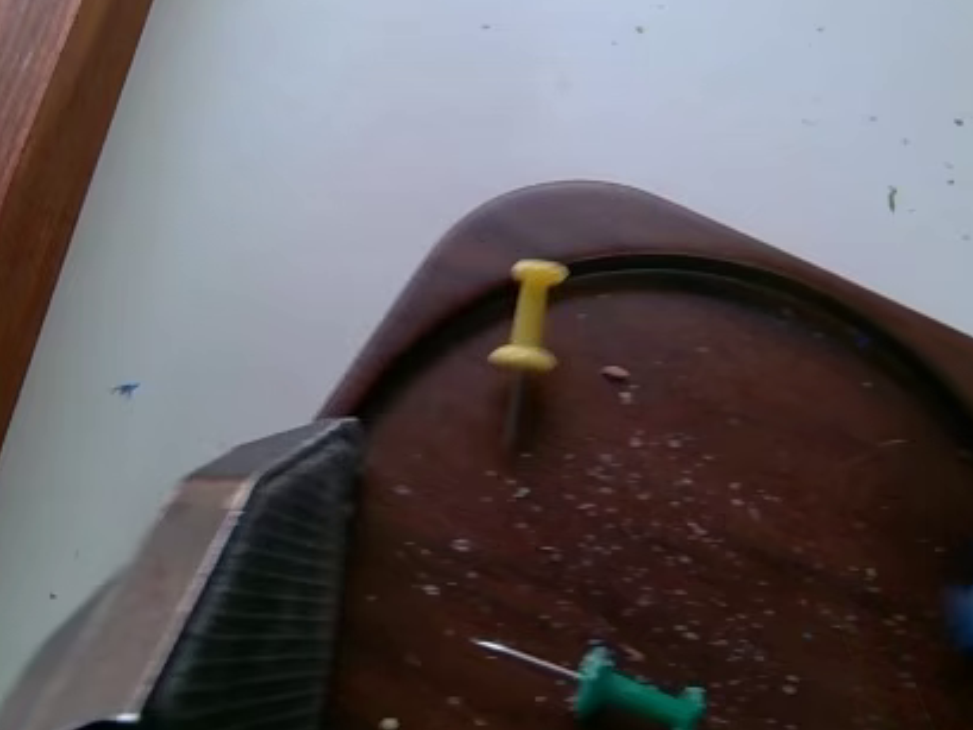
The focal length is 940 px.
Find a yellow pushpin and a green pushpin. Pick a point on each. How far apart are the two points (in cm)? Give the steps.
Yellow pushpin: at (526, 357), depth ~ 11.0 cm
Green pushpin: at (600, 681), depth ~ 9.4 cm
Difference in the image plane ~ 3.4 cm
Depth difference = 11.0 - 9.4 = 1.6 cm
Distance = sqrt(difference in the image plane**2 + depth difference**2) = sqrt(3.4**2 + 1.6**2) = 3.8 cm
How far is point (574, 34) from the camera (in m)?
0.139
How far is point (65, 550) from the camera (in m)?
0.106
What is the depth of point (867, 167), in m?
0.135
